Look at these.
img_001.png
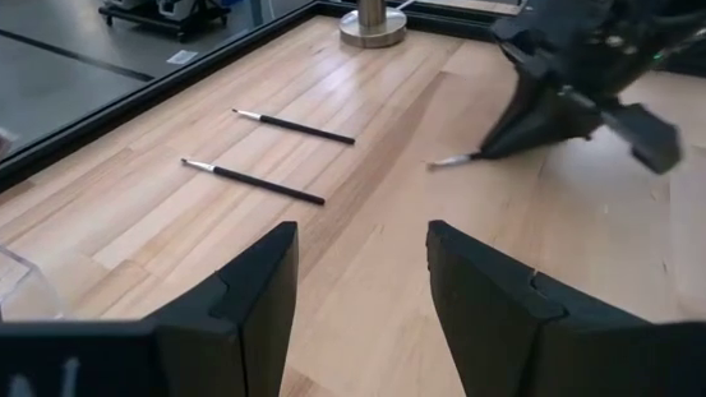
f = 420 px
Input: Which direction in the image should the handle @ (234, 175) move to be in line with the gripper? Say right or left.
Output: Right.
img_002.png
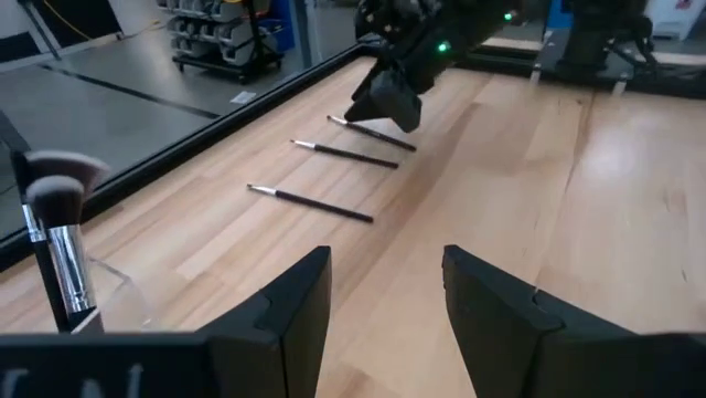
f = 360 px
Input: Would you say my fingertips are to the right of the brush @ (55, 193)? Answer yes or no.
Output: Yes.
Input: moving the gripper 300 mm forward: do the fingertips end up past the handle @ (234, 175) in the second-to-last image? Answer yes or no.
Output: Yes.
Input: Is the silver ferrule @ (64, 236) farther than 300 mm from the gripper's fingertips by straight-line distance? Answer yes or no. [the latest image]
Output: No.
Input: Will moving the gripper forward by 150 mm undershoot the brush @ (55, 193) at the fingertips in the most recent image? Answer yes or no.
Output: No.
